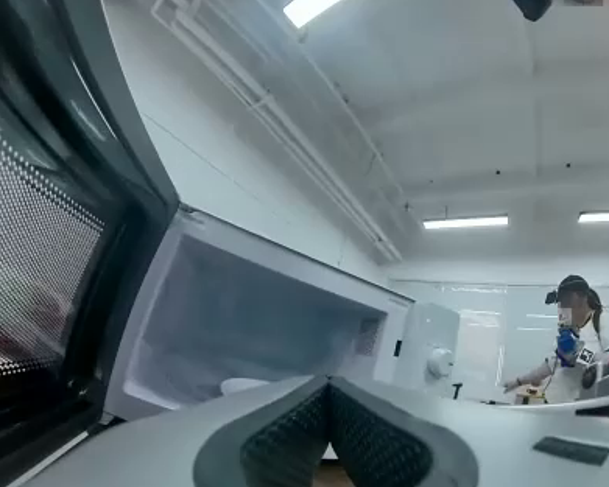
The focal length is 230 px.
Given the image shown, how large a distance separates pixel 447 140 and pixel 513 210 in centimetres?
182.8

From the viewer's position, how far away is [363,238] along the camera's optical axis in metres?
4.206

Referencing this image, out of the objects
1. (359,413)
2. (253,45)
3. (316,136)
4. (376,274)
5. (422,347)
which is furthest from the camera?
(376,274)

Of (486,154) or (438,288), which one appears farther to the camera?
(438,288)

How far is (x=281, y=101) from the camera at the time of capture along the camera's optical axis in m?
2.530

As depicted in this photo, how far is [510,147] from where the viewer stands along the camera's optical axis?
7.914 ft

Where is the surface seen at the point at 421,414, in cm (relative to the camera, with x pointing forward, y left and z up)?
(5.8, -3.6, -5.5)

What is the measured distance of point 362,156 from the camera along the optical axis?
3.351 meters

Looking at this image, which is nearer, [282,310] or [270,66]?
[282,310]

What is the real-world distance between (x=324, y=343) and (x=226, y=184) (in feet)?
7.625

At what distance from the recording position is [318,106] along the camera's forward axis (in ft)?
8.931

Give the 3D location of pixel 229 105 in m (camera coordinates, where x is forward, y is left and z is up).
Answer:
(2.391, 0.847, 1.526)

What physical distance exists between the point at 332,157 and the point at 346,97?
33.15 inches

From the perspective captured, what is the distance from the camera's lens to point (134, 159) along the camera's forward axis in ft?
0.449

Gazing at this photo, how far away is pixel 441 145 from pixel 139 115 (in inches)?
146.08

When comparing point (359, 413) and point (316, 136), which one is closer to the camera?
point (359, 413)

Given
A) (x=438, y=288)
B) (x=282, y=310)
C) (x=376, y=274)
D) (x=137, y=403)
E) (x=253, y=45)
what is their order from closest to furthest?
1. (x=137, y=403)
2. (x=282, y=310)
3. (x=253, y=45)
4. (x=438, y=288)
5. (x=376, y=274)

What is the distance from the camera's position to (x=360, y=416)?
0.071 metres

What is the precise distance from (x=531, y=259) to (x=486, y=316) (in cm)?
128.8

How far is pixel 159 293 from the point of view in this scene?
23.2cm

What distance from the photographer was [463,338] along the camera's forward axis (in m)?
3.043

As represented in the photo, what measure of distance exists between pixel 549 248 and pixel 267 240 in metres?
4.777

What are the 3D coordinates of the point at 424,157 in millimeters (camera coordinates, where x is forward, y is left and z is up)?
(3215, -1800, 1341)
